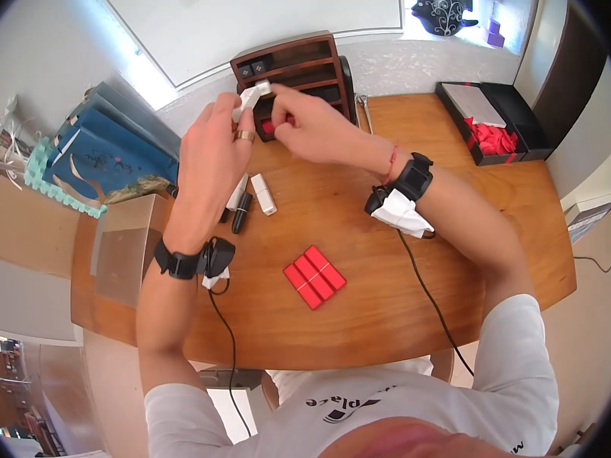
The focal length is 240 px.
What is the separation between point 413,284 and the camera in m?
0.317

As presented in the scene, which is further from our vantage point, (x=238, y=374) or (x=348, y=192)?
(x=238, y=374)

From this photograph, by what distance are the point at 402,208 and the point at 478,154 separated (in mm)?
240

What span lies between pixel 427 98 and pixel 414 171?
320mm

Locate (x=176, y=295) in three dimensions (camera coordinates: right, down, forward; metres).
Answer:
(-0.157, 0.082, 0.247)

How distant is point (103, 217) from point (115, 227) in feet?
0.390

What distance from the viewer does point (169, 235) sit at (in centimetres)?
23.7

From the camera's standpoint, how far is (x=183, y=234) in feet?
0.769

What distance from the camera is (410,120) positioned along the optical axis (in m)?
0.389

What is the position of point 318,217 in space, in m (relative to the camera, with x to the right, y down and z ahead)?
(0.020, -0.019, 0.376)

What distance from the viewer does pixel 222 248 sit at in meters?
0.283

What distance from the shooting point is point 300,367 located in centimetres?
31.5

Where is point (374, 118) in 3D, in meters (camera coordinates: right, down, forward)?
(0.137, -0.216, 0.408)

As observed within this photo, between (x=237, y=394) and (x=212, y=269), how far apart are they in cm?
46.1

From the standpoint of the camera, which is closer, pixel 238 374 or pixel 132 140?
pixel 132 140

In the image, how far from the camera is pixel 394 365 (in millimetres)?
371

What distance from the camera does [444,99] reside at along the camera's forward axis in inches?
15.65

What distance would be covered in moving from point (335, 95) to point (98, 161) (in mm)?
457

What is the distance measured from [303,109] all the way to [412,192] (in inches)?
6.17

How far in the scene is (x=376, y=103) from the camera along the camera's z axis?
42.6 cm
